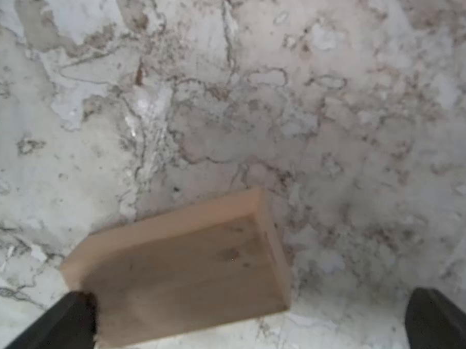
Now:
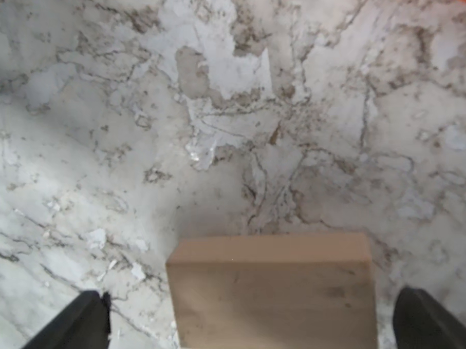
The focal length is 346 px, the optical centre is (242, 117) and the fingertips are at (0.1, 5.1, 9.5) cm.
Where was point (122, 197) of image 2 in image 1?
[1, 177]
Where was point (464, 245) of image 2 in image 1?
[355, 152]
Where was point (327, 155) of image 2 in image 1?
[197, 84]
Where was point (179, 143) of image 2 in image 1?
[44, 104]
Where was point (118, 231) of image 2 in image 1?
[7, 215]
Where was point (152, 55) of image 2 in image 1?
out of view
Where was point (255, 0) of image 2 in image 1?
out of view
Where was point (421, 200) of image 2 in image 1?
[302, 113]
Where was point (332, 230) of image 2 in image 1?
[220, 168]
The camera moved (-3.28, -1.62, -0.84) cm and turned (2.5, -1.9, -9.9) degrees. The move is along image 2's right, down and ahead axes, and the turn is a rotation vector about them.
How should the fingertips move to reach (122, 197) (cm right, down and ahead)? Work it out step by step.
Same point in image 1: (1, 177)
Lens distortion: small
Without the rotation = (1, 177) rotated by (-2.5, 1.9, 9.9) degrees = (8, 150)
Parallax in x = 8 - 122 = -114 px
Pixels from centre = 8 - 242 = -234 px
Depth = (focal length * move right - pixels from centre * move ahead) / parallax = (346 * (-3.28) - (-234) * (-0.84)) / (-114) = (-1134.88 - 196.56) / (-114) = -1331.44 / (-114) = 11.7 cm
Right of the camera ~ -4.1 cm
Down from the camera ~ 2.5 cm
Offset = (right, down, depth) - fingertips = (-4.1, 2.5, 11.7) - (0.1, 5.1, 9.5) = (-4.2, -2.6, 2.2) cm
Would closing now pinch that exact spot? no
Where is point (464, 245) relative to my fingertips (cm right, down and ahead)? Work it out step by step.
Same point in image 1: (355, 152)
Lens distortion: small
Without the rotation = (355, 152) rotated by (-2.5, 1.9, 9.9) degrees = (359, 188)
Parallax in x = 359 - 464 = -105 px
Pixels from centre = 359 - 242 = 117 px
Depth = (focal length * move right - pixels from centre * move ahead) / parallax = (346 * (-3.28) - 117 * (-0.84)) / (-105) = (-1134.88 - (-98.28)) / (-105) = -1036.6 / (-105) = 9.9 cm
Right of the camera ~ 6.4 cm
Down from the camera ~ 3.4 cm
Offset = (right, down, depth) - fingertips = (6.4, 3.4, 9.9) - (0.1, 5.1, 9.5) = (6.3, -1.7, 0.4) cm
Would closing now pinch that exact spot? no
